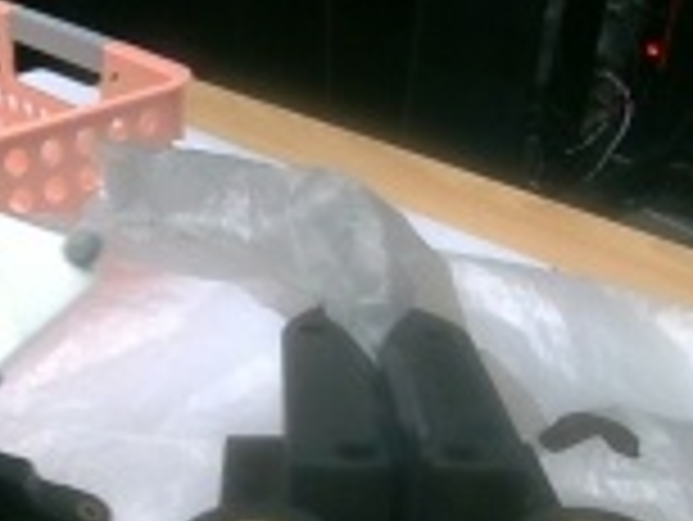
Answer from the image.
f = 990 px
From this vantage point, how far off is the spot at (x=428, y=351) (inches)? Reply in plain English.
From where the picture was taken, the spot at (x=428, y=351) is about 4.0 in away.
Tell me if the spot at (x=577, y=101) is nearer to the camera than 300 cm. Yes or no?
yes
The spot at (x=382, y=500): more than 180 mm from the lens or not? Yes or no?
no
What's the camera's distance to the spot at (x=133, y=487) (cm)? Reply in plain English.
From the viewpoint of this photo, the spot at (x=133, y=487) is 29.1 cm away.
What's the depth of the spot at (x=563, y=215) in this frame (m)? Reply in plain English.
The camera is separated from the spot at (x=563, y=215) by 0.534 m.
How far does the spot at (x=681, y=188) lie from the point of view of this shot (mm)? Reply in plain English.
The distance between the lens and the spot at (x=681, y=188) is 1916 mm.
